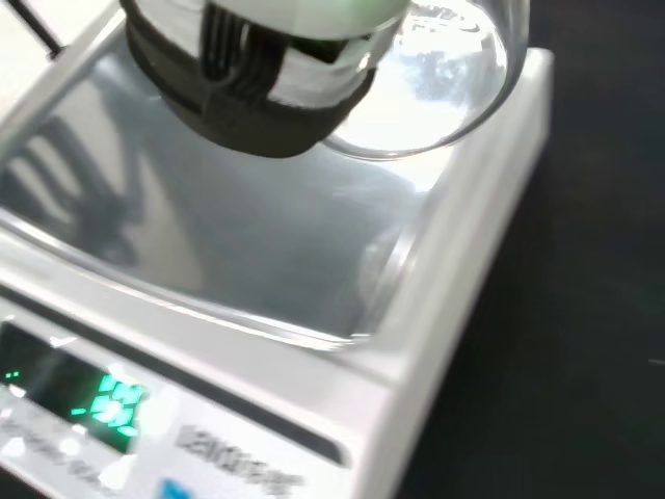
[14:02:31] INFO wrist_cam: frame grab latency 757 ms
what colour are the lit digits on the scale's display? The lit digits are green.
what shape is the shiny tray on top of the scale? Rectangular with rounded corners
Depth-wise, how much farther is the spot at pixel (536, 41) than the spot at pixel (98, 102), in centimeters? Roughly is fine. by 6 centimetres
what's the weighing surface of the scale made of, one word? Metal
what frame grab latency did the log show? The frame grab latency was 757 ms.
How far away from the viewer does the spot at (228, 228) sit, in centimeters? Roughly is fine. Roughly 25 centimetres.
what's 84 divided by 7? 12
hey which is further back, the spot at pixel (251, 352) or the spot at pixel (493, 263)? The spot at pixel (493, 263) sits farther back.
